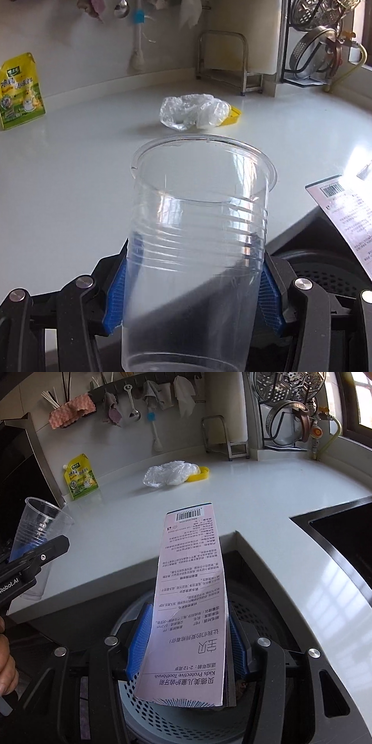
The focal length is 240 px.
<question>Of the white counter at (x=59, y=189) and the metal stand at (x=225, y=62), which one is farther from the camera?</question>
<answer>the metal stand</answer>
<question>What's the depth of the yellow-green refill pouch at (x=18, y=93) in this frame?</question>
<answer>45.0 centimetres</answer>
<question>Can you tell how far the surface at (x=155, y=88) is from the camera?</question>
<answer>63.0 centimetres</answer>
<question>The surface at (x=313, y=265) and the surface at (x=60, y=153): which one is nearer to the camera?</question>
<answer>the surface at (x=313, y=265)</answer>
